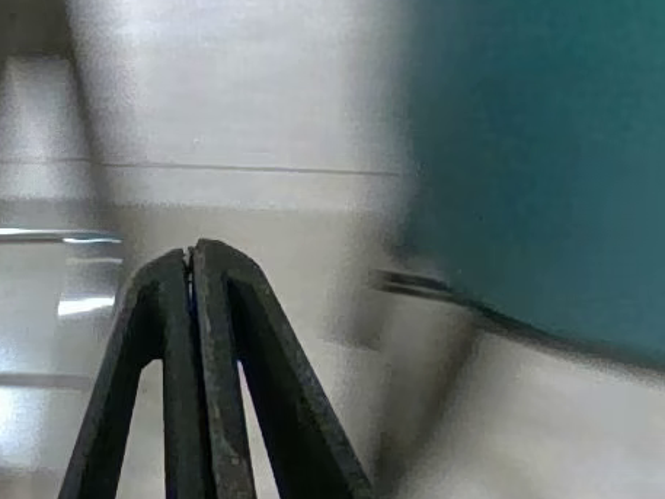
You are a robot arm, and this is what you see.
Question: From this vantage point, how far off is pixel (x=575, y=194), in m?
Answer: 0.335 m

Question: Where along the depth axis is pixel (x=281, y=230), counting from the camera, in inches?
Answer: 45.8 in

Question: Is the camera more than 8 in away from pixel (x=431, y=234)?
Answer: yes

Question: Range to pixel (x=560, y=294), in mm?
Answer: 385 mm

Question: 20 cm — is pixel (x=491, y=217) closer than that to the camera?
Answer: no

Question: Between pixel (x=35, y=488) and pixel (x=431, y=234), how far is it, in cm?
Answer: 66.4 cm

